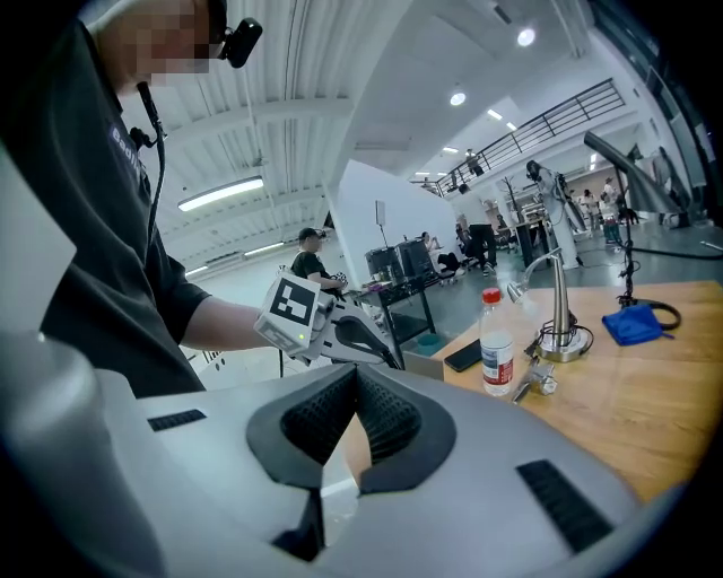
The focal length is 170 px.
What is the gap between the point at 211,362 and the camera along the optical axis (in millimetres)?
1777

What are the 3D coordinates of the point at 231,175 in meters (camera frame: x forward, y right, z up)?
(1.811, -1.833, 1.549)

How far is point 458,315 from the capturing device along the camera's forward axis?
6.596ft

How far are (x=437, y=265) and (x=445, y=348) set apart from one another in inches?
134.33

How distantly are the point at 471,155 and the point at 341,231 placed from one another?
4526 millimetres

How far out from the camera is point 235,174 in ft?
6.02

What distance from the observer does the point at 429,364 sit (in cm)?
25.7

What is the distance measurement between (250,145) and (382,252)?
263.9 centimetres

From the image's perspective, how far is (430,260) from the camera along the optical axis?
351.2cm

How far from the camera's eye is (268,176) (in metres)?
2.21

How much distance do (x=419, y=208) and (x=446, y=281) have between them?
70.81 inches

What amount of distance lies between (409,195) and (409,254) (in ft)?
4.73

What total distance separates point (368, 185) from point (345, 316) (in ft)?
11.94

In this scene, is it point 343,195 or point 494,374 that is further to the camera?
point 343,195

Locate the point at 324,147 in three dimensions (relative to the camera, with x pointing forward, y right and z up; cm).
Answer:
(203.7, -52.2, 198.7)

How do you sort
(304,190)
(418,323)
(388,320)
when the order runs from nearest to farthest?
(388,320)
(418,323)
(304,190)

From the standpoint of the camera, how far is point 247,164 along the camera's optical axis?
176.9 cm

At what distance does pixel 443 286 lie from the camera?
11.143 ft

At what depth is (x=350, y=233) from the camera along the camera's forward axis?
3119mm

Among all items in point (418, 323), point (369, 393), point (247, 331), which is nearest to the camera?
point (369, 393)

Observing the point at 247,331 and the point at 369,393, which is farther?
the point at 247,331

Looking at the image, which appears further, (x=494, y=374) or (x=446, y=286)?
(x=446, y=286)

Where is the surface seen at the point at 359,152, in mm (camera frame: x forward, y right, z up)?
(2792, -25, 2537)
